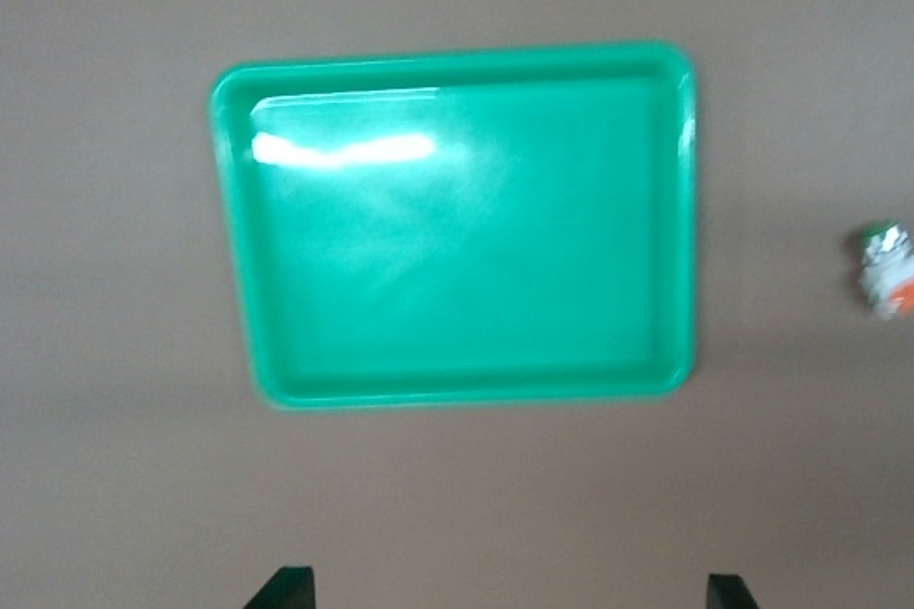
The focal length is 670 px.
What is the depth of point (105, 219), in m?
0.501
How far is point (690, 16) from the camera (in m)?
0.466
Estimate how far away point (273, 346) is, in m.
0.517
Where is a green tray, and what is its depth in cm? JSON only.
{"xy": [462, 226], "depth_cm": 50.3}
